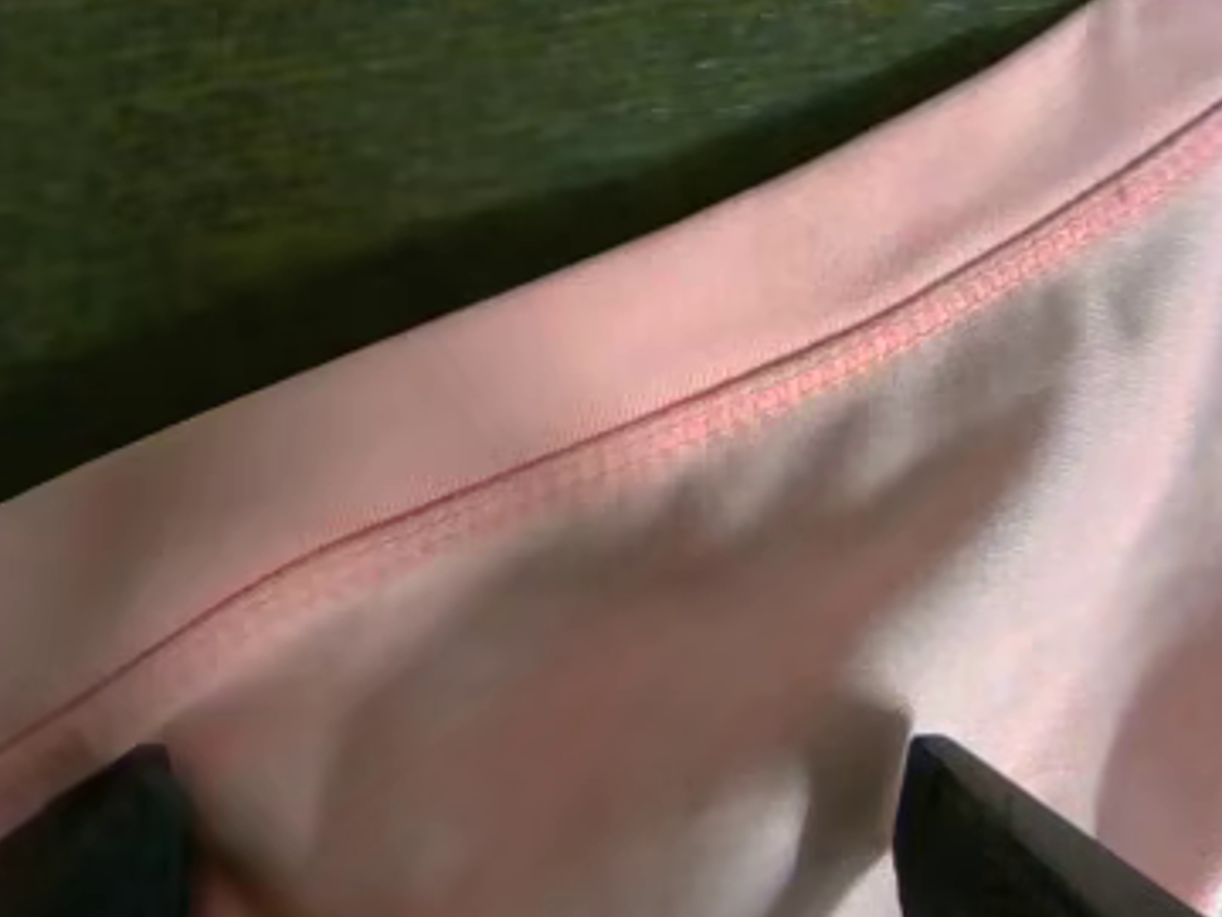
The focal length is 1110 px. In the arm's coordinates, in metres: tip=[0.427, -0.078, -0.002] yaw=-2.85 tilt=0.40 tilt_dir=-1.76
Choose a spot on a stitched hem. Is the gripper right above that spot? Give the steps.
Stitched hem: at (578, 460)
Going straight down, the gripper lands at: (524, 771)
Offset right in the picture ~ 0.005 m
Offset up in the picture ~ 0.029 m
Picture right, in the arm's axes = (cos(yaw), sin(yaw)) = (cos(-2.85), sin(-2.85)) = (-0.958, -0.287)
Picture up, in the arm's axes = (-sin(yaw), cos(yaw)) = (0.287, -0.958)
Move = offset right * picture right + offset up * picture up = 0.005 * (-0.958, -0.287) + 0.029 * (0.287, -0.958) = (0.004, -0.029) m
Goal = tip + move = (0.427, -0.078) + (0.004, -0.029) = (0.431, -0.107) m
Distance to move = sqrt(0.004**2 + (-0.029)**2) = 0.029 m
Lined up (within 0.02 m)? 0.029 >= 0.02, so no
